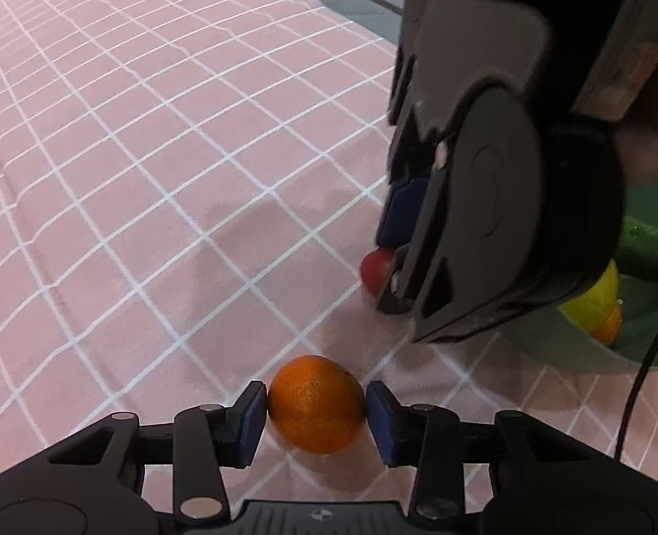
Q: Is there an orange fruit in this image? (yes/no)
A: yes
Q: Depth to the spot at (347, 452), please. [cm] Use a full sentence.
A: In camera coordinates, the spot at (347, 452) has a depth of 17.4 centimeters.
Q: Locate a yellow-green fruit and estimate the distance from the camera (cm).
A: (593, 299), 18.4 centimeters
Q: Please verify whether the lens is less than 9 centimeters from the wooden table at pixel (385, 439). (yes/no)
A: There isn't a wooden table in this view.
Q: At which pixel can you see a red fruit, and how far away, in cm?
A: (377, 269), 19.5 centimeters
Q: Give me the depth of the pink checked tablecloth at pixel (103, 179). [cm] Use a full sentence.
A: The camera sees the pink checked tablecloth at pixel (103, 179) at a depth of 22.2 centimeters.
